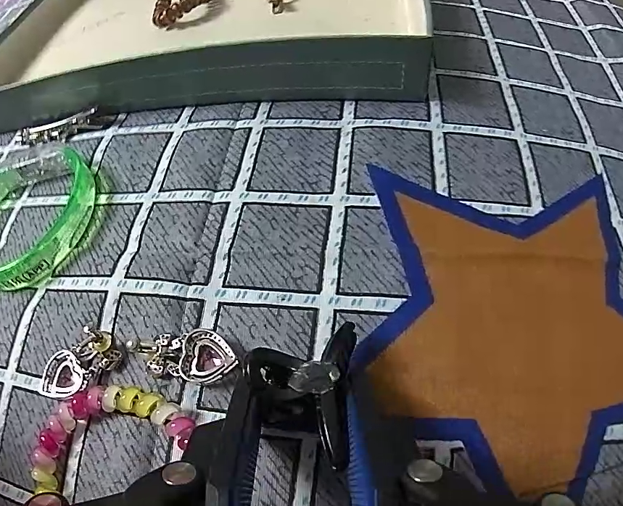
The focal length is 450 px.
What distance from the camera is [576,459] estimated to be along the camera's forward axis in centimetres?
11.0

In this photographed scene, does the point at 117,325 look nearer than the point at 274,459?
No

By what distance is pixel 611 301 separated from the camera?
0.14 m

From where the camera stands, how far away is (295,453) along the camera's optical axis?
122mm

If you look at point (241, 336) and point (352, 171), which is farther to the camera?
point (352, 171)

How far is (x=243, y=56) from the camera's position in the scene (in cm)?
18.1

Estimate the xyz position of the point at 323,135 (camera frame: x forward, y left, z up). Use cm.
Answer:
(18.9, -0.5, 5.1)

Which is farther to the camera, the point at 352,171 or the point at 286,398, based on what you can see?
the point at 352,171

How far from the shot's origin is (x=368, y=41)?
170 mm

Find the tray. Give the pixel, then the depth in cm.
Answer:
(194, 85), 19.6 cm

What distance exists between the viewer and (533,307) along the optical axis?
0.456 feet

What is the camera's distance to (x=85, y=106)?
20.6cm

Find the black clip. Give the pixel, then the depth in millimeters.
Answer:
[303, 388], 114 millimeters

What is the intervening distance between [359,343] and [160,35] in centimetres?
23.1

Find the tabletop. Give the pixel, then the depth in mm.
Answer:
(526, 85), 202 mm

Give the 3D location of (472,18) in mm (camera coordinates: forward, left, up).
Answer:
(240, -101, 148)

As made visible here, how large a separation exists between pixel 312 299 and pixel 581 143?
14.8cm

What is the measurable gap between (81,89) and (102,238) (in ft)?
0.29

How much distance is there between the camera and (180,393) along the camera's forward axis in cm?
13.4

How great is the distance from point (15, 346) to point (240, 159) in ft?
0.40

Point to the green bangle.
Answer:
(25,228)
